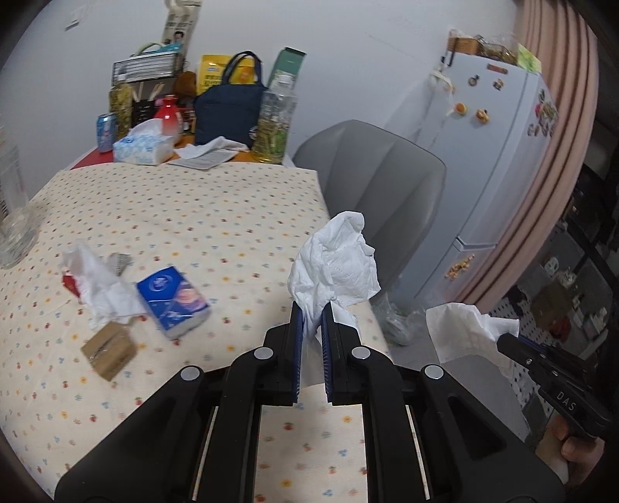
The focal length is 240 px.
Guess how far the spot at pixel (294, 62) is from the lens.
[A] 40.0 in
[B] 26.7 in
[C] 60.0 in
B
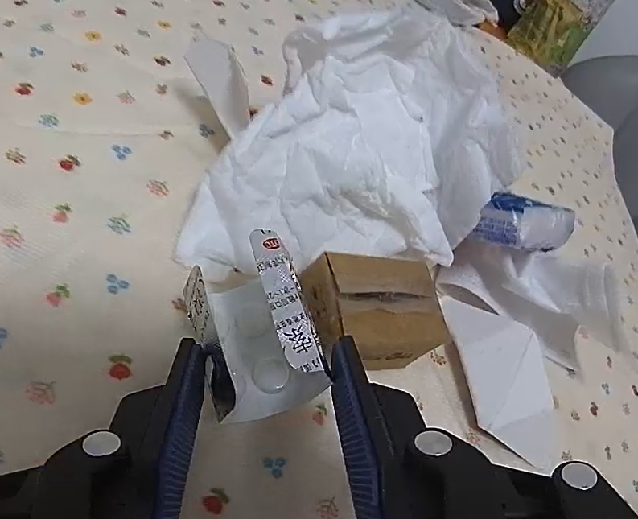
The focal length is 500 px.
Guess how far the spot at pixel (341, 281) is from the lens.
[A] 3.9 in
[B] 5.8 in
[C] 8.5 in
B
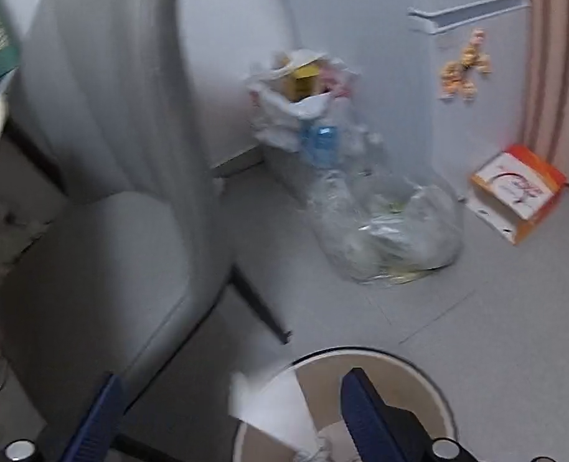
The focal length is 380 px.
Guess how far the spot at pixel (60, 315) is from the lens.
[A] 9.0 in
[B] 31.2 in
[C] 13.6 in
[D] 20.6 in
D
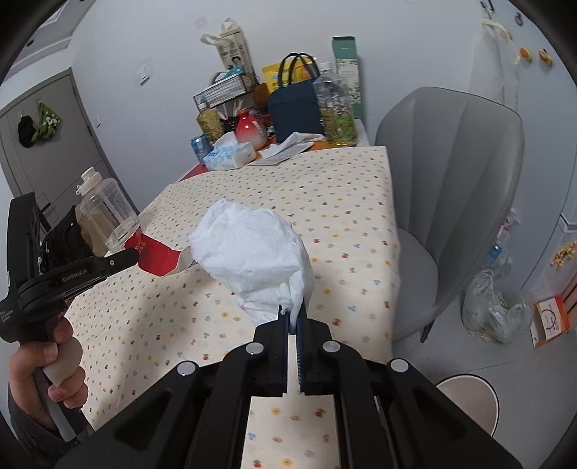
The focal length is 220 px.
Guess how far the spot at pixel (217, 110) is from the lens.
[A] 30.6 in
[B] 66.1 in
A
